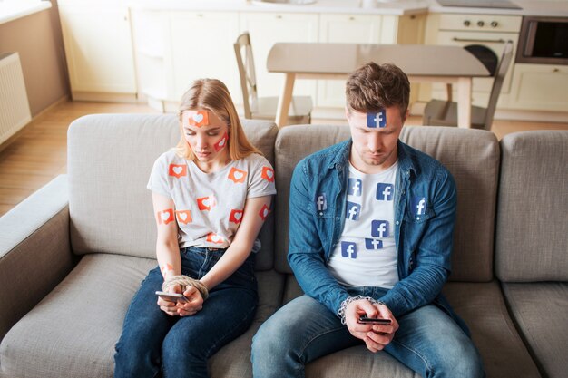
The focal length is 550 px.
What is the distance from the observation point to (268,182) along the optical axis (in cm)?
171

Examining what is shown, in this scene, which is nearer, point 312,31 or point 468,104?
point 468,104

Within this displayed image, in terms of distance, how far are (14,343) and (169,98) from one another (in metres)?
3.32

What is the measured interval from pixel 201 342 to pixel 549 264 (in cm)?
113

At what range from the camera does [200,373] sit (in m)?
1.43

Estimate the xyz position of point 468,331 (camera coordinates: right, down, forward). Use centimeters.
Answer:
(53, 41, 156)

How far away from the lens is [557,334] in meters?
1.58

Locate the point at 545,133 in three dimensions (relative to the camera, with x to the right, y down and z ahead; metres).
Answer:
(0.84, -0.18, 1.76)

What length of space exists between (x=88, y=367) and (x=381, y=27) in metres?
3.45

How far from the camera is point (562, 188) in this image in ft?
5.72

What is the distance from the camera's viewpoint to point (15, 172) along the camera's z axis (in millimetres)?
3590

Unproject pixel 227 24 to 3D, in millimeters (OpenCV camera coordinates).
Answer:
(-444, -1286, 4301)

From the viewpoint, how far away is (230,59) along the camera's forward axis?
4.41m

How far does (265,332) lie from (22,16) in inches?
144

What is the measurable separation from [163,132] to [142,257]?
45 centimetres

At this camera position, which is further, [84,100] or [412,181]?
[84,100]

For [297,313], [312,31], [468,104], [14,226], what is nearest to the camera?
[297,313]

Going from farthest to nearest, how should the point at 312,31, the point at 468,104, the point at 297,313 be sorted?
1. the point at 312,31
2. the point at 468,104
3. the point at 297,313

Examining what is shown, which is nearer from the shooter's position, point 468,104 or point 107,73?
point 468,104

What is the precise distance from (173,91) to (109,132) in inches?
109

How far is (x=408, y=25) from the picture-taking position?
432cm

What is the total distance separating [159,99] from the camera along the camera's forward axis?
15.4 feet

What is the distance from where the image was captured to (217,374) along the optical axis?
4.79ft
